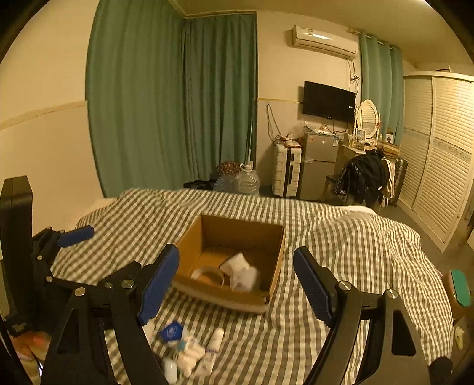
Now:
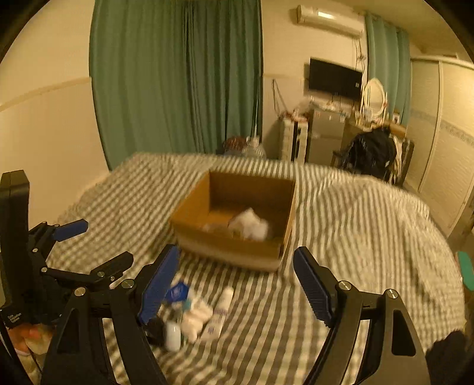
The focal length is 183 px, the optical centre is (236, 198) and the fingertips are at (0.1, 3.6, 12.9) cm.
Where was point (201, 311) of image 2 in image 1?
[195, 351]
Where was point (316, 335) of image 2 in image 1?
[295, 376]
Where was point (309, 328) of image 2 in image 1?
[290, 369]
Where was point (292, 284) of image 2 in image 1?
[278, 326]
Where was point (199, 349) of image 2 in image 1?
[194, 382]
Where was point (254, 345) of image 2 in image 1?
[241, 382]
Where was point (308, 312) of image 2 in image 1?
[289, 354]
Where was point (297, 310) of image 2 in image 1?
[280, 352]
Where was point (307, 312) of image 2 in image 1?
[289, 354]
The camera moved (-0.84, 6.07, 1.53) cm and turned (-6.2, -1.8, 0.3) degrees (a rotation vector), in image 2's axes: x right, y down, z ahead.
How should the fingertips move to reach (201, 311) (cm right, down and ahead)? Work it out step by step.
Same point in image 1: (195, 351)
Lens distortion: too large to triangulate
Depth ≈ 23.2 cm
Right of the camera ≈ -5.2 cm
Down from the camera ≈ 16.8 cm
From the fingertips = (right, down, depth) - fingertips = (-5.2, 16.8, 23.2) - (0.1, 3.6, 12.9) = (-5.3, 13.2, 10.3) cm
Between the fingers? no
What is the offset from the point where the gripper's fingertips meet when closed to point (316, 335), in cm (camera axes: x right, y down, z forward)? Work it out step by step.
Same point in image 1: (295, 376)
Lens distortion: too large to triangulate
Depth ≈ 15.9 cm
Right of the camera ≈ 9.6 cm
Down from the camera ≈ 16.6 cm
From the fingertips = (right, down, depth) - fingertips = (9.6, 16.6, 15.9) - (0.1, 3.6, 12.9) = (9.5, 13.0, 3.0) cm
Between the fingers? no
